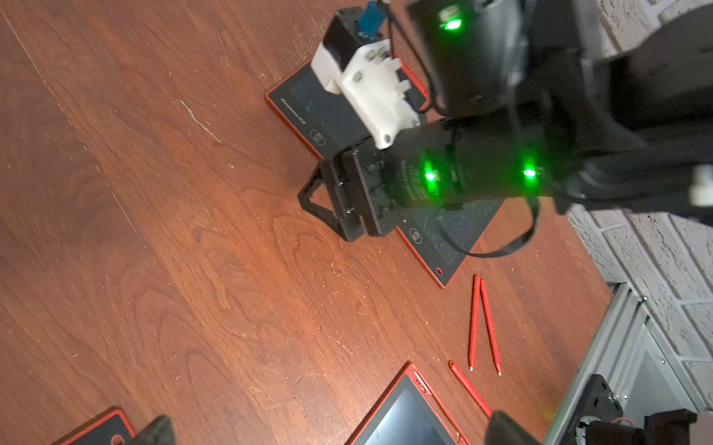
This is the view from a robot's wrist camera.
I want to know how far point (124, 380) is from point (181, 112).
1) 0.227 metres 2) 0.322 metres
1)
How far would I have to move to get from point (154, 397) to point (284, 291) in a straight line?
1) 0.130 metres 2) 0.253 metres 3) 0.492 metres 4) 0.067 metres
1)
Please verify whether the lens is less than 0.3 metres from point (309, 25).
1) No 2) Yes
1)
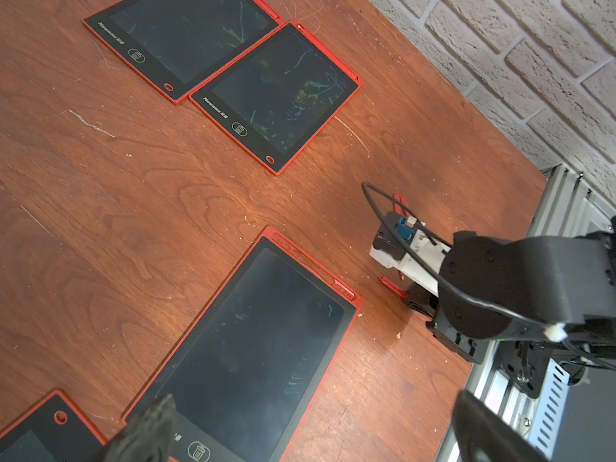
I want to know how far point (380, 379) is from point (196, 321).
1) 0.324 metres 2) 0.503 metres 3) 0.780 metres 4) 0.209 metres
4)
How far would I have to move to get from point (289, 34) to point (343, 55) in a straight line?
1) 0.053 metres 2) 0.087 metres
2)
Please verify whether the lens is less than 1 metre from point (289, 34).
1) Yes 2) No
1)
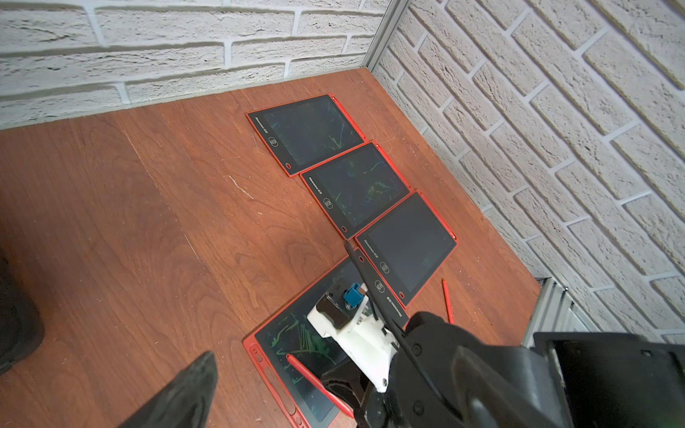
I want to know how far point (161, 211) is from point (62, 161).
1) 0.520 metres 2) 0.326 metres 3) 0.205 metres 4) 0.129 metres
4)
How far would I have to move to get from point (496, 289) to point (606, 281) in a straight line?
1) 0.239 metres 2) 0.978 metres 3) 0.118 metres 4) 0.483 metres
1)
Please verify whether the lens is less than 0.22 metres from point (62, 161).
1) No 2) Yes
1)
